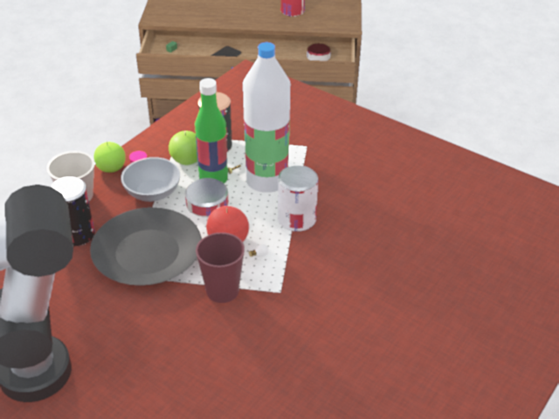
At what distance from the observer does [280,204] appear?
155.5 cm

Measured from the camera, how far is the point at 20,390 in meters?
1.27

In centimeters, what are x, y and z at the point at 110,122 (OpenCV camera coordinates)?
(-68.8, -35.4, 335.7)

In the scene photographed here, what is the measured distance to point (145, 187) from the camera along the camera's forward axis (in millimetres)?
1671

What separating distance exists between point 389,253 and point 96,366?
567 millimetres

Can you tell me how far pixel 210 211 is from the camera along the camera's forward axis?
5.242 ft

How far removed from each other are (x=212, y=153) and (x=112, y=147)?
0.715 feet

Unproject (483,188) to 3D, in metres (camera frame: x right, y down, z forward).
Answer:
(0.416, -0.044, 1.683)

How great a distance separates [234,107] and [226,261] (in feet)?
1.76

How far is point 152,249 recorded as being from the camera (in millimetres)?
1539

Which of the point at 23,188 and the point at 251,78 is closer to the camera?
the point at 23,188

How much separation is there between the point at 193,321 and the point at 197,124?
399mm

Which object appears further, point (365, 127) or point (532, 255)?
point (365, 127)

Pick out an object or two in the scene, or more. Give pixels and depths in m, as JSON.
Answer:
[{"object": "can", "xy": [206, 196], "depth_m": 1.603}, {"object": "bottle", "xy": [266, 121], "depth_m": 1.549}]

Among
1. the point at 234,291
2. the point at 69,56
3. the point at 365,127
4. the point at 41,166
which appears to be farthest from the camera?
the point at 69,56

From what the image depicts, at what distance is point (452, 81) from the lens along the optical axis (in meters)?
3.60

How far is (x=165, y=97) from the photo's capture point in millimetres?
2940

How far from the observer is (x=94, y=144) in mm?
3248
